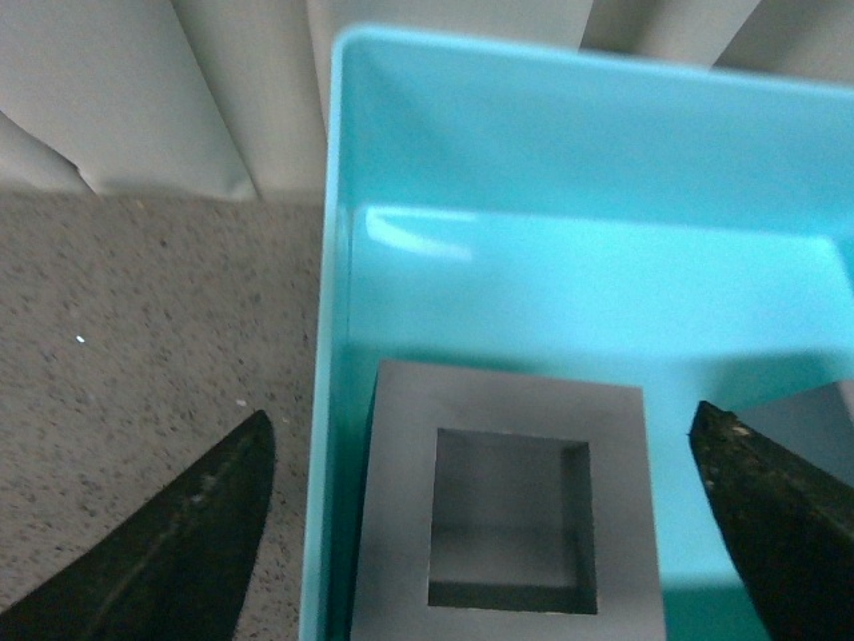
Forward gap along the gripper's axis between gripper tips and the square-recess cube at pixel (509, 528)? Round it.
3 centimeters
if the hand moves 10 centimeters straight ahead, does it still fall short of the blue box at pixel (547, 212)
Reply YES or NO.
YES
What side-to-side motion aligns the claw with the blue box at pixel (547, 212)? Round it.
right 6 centimeters
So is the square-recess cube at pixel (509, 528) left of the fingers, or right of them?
right
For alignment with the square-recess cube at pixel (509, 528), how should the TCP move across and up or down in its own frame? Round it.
right 1 centimeter / down 7 centimeters
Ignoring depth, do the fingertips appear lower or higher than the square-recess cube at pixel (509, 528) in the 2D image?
higher
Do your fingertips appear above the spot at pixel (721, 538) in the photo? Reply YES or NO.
YES
